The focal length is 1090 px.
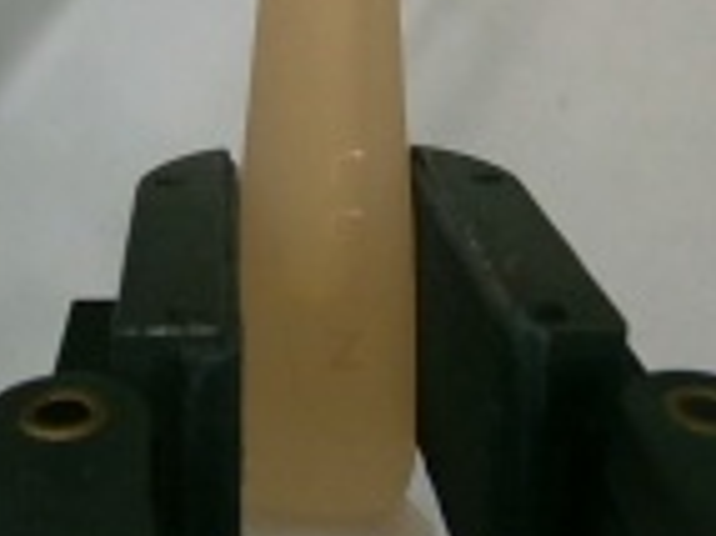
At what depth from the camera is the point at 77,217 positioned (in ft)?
0.535

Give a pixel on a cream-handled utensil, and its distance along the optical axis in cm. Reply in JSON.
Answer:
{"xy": [322, 142], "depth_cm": 8.2}

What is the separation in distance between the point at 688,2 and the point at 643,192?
36 millimetres

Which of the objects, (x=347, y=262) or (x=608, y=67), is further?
(x=608, y=67)

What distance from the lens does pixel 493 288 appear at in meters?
0.076

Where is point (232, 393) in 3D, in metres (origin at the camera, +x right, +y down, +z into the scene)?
(-0.008, 0.008, 0.071)

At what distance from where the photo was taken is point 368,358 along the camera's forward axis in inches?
3.32

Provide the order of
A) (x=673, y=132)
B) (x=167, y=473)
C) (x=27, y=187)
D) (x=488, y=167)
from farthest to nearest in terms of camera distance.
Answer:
(x=673, y=132) → (x=27, y=187) → (x=488, y=167) → (x=167, y=473)

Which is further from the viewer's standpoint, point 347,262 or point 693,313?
point 693,313

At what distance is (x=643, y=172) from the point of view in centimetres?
18.1

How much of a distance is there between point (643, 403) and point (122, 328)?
0.033 metres

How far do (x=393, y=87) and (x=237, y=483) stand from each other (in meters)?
0.032

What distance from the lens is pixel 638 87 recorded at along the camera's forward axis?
18.4 cm

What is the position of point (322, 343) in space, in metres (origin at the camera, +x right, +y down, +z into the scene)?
(-0.003, 0.006, 0.083)

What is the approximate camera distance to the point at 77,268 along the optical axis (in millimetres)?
161

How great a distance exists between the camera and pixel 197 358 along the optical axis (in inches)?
2.73

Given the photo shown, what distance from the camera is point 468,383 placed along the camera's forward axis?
7.8 cm

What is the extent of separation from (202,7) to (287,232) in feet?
0.334
